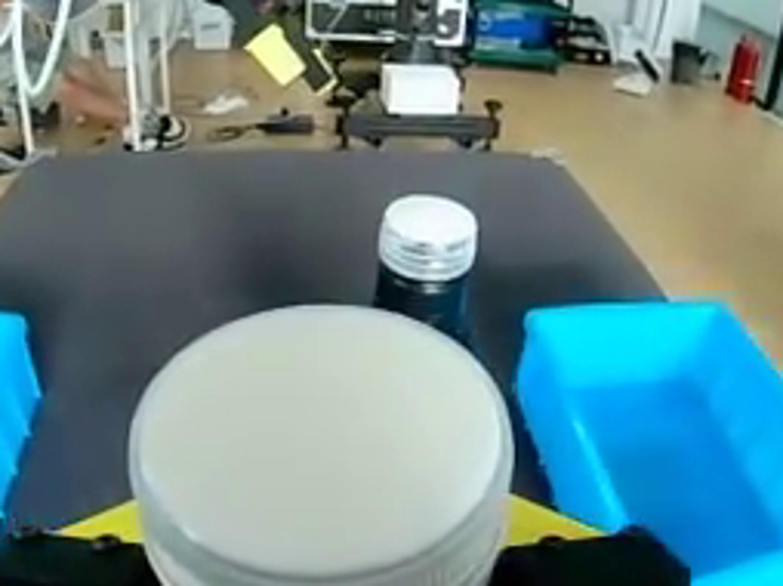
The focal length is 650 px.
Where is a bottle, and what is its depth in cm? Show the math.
Position in the image: (426, 226)
Endpoints: (380, 262), (469, 271)
Size in pixels = sqrt((469 - 380)^2 + (271 - 262)^2) = 89 px
Physical size: about 3.7 cm
Depth = focal length * physical size / size in pixels = 650 * 3.7 / 89 = 27.0 cm
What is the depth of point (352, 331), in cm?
8.3
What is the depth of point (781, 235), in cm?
225.7
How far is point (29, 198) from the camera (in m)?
0.66
